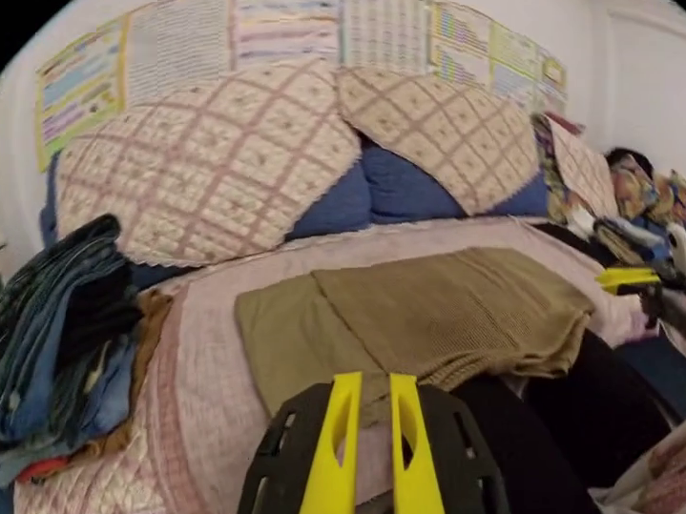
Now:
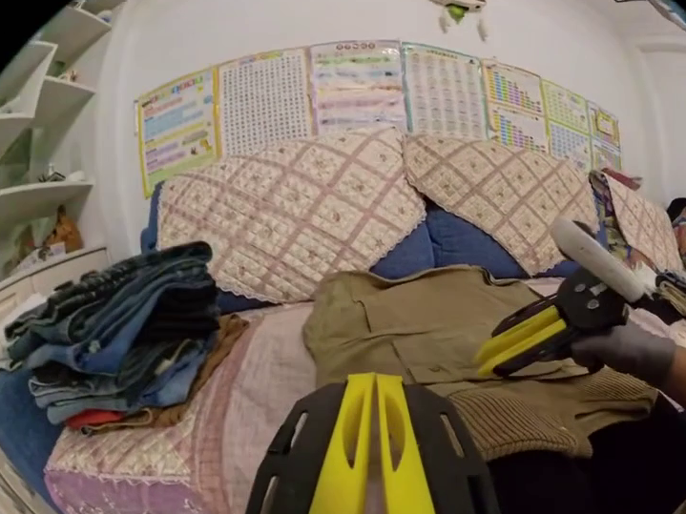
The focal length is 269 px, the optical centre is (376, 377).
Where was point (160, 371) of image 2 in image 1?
[90, 387]
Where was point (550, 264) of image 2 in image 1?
[490, 204]
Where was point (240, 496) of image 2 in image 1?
[227, 513]
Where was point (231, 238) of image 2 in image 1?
[139, 200]
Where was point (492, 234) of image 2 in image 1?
[432, 173]
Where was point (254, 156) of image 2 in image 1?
[162, 101]
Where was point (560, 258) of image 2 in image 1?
[501, 198]
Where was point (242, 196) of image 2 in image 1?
[150, 149]
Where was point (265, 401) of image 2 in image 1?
[219, 399]
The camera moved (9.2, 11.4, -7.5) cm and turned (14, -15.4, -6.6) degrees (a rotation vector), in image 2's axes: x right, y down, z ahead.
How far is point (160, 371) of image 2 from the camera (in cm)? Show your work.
Match in image 1: (90, 387)
Lens distortion: too large to triangulate
Depth by eye: about 76.5 cm
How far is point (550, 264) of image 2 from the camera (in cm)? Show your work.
Match in image 1: (490, 204)
Lens distortion: too large to triangulate
Depth by eye: about 171.4 cm
